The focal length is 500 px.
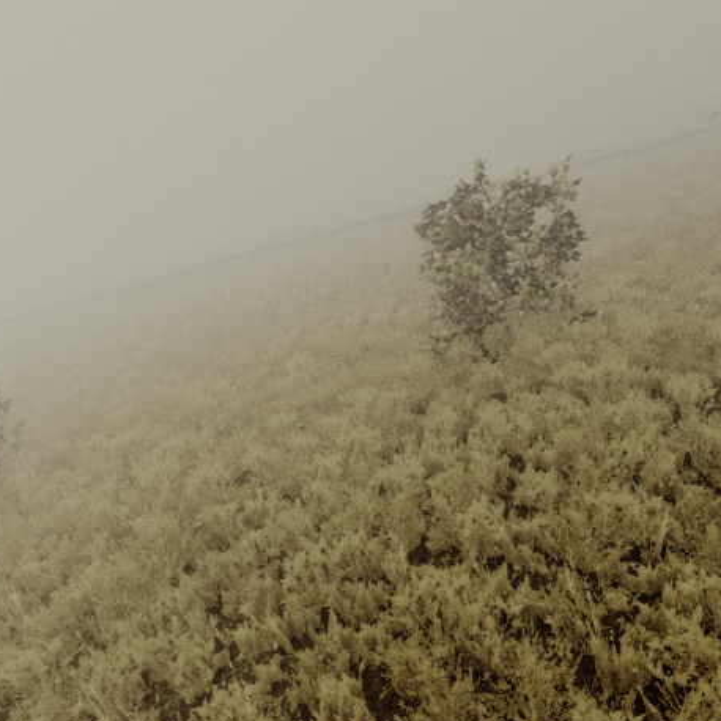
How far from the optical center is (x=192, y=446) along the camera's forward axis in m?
8.17

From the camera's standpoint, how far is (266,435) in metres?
8.03

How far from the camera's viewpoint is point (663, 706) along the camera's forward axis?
11.5 feet

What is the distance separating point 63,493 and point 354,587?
19.1 ft

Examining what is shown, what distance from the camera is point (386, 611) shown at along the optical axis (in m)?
4.26

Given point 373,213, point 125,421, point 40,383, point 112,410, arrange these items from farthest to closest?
point 373,213 → point 40,383 → point 112,410 → point 125,421

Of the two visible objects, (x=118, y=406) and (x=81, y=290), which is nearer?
(x=118, y=406)

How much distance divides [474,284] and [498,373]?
1588 mm

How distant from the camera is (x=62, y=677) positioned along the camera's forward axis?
452cm

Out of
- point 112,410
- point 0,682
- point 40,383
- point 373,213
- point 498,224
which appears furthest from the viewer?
point 373,213

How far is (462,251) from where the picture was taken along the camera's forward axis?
8316mm

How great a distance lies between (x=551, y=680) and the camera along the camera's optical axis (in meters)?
3.42

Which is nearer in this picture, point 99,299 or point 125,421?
point 125,421

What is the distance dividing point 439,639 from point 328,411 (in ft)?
17.3

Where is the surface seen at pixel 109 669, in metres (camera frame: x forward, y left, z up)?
(4.00, 2.10, -2.58)

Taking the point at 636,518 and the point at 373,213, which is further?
the point at 373,213

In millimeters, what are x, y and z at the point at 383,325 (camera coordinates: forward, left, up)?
(12457, -531, 860)

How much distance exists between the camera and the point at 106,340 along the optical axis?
18.9 metres

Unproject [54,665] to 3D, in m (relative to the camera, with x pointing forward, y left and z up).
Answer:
(4.46, 2.87, -2.85)

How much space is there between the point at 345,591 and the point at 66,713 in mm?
2580

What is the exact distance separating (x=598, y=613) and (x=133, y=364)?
47.2ft
